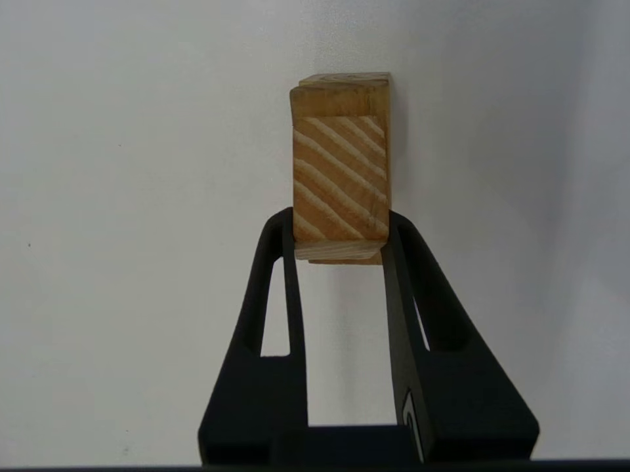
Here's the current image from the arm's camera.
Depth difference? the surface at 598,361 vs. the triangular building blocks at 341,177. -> Approximately 8.4 cm.
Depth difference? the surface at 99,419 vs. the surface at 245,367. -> Approximately 20.8 cm.
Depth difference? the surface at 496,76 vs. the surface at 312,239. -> Approximately 4.2 cm.
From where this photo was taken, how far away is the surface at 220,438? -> 6.6 cm from the camera.
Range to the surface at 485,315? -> It's 19.4 cm away.
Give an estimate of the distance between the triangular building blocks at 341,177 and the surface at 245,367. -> I get 5.4 cm.
